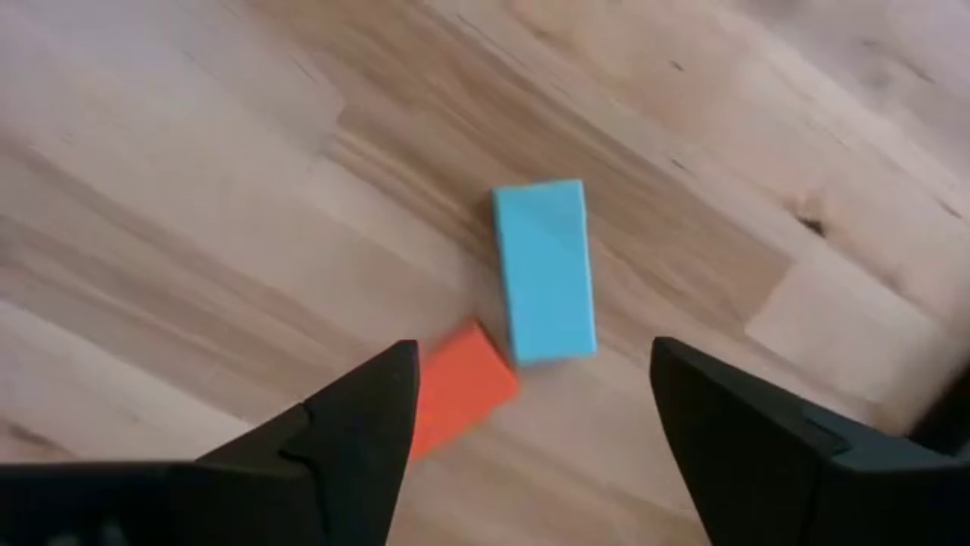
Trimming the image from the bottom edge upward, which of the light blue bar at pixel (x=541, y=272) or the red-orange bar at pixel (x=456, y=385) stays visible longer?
The light blue bar.
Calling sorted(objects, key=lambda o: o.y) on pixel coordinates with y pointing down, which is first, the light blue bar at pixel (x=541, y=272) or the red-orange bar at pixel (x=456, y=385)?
The light blue bar.
